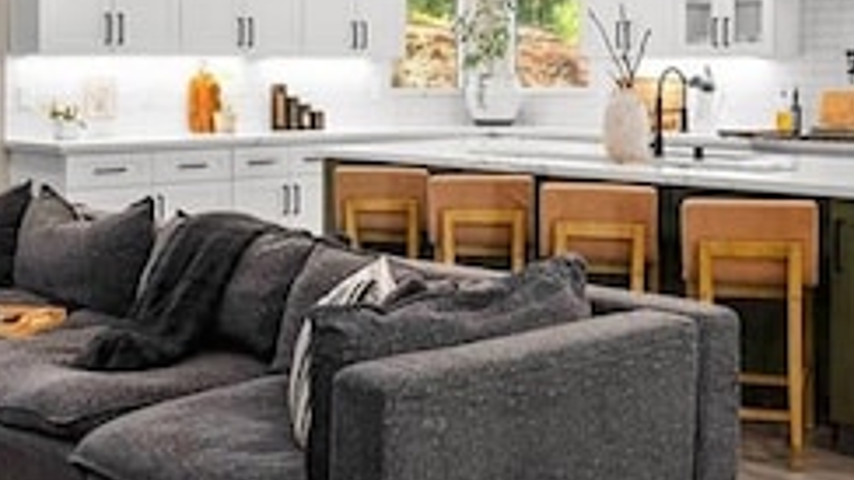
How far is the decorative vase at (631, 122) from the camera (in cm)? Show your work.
Opposite edges: (627, 84), (627, 163)
Physical size: about 33.4 cm
Apparent size = 163 - 84 = 79 px
Focal length: about 1340 px
Depth = focal length * physical size / apparent size = 1340 * 33.4 / 79 = 566.5 cm
